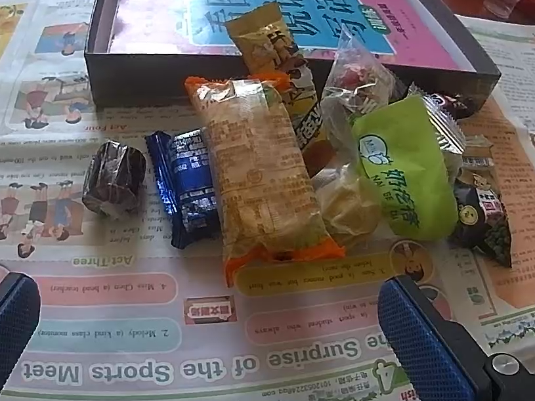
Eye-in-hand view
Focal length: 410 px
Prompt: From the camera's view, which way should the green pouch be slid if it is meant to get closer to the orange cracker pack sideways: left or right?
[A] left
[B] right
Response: A

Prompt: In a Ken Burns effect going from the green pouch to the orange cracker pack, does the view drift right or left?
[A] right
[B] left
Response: B

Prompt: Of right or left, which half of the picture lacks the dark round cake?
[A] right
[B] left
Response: A

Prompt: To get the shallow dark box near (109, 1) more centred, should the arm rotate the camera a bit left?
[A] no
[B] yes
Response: B

